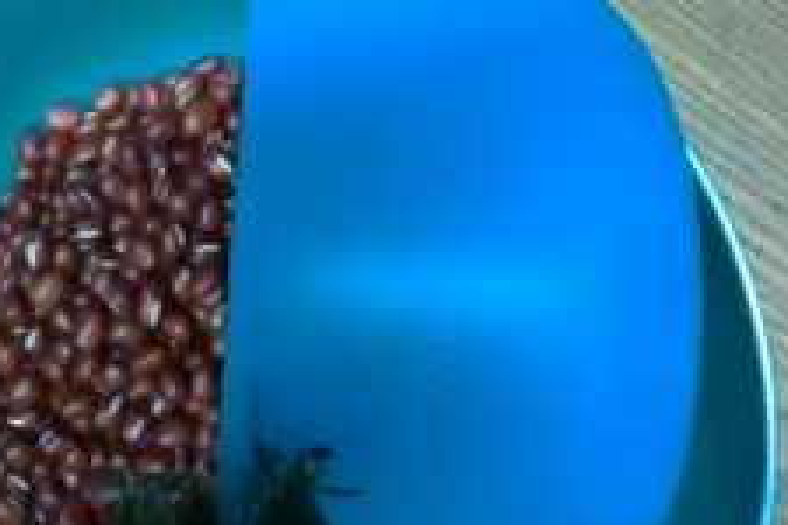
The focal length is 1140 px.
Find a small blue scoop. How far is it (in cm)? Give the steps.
Position in the image: (464, 285)
Edges: (232, 310), (697, 340)
Apparent size = √((697 - 232)² + (340 - 310)²) = 466 px
True size ≈ 4.4 cm
Distance from the camera = focal length · true size / apparent size = 1140 · 4.4 / 466 = 10.8 cm
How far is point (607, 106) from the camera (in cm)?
11.0
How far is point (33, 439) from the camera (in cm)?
22.2
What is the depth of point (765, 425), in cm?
17.2
